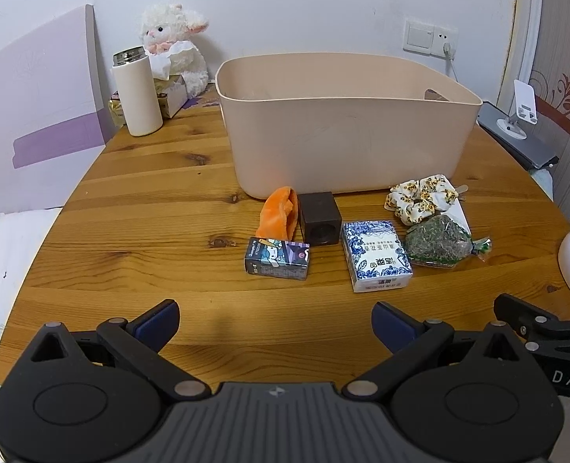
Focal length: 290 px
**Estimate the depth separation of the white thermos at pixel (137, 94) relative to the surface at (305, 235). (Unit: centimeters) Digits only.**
13.7

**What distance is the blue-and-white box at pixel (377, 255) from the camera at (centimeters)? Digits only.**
22.5

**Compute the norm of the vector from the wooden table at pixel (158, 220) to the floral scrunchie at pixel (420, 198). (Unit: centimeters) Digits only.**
27.4

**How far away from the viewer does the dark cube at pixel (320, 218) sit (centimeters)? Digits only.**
24.5

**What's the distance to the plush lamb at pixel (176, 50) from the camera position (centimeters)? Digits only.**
47.4

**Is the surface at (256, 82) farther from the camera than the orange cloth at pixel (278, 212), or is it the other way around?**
surface at (256, 82)

